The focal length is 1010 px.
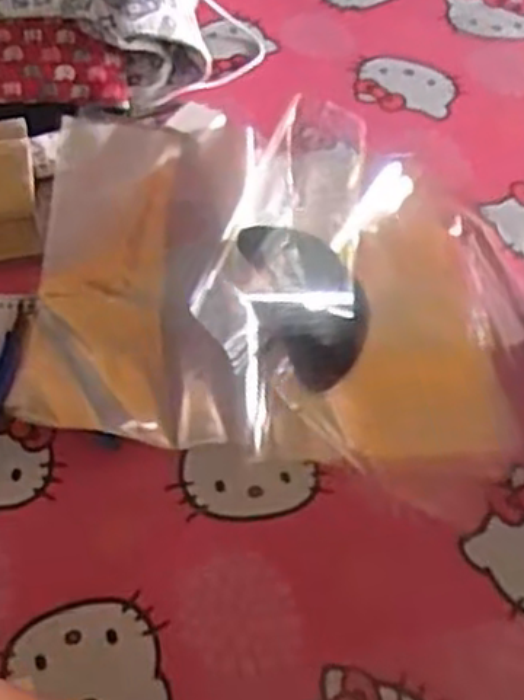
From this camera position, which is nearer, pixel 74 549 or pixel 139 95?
pixel 74 549

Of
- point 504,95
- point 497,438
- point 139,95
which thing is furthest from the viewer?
point 504,95

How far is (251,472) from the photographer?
599 millimetres

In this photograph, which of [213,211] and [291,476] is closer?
[291,476]

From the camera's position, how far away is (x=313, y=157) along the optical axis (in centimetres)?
77.4

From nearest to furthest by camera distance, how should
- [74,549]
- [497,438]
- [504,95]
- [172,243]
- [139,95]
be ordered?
1. [74,549]
2. [497,438]
3. [172,243]
4. [139,95]
5. [504,95]

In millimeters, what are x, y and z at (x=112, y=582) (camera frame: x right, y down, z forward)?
(-81, 124, 552)

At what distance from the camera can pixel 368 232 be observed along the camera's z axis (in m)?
0.729

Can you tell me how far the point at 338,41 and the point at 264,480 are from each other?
1.449 ft

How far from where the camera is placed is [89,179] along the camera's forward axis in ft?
2.303

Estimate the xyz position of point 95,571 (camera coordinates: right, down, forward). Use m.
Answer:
(-0.091, 0.119, 0.554)

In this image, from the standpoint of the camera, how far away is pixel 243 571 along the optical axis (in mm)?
564

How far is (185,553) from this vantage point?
568mm

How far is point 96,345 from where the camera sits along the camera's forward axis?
0.657 m

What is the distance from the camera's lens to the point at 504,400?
65.0cm

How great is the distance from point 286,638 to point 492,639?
107mm

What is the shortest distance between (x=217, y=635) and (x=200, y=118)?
0.382 metres

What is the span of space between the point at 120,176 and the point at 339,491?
27.2 cm

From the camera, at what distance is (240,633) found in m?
0.546

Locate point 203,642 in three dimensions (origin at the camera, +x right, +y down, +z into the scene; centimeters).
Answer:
(-3.2, 15.1, 54.3)

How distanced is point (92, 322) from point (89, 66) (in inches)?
8.70

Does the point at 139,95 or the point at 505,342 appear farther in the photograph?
the point at 139,95

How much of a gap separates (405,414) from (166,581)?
7.06 inches
